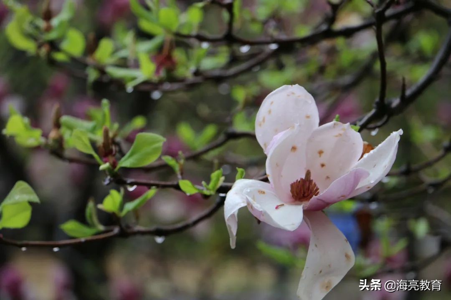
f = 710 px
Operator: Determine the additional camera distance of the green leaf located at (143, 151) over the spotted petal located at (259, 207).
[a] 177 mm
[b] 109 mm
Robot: b
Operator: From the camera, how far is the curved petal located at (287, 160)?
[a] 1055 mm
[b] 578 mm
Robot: b
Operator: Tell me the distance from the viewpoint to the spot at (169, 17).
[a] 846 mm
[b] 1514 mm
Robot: a
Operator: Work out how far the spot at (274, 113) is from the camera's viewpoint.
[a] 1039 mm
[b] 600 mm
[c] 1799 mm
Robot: b
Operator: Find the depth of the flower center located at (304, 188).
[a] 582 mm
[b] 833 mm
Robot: a
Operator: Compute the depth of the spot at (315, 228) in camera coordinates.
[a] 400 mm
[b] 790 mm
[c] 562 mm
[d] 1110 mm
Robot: c
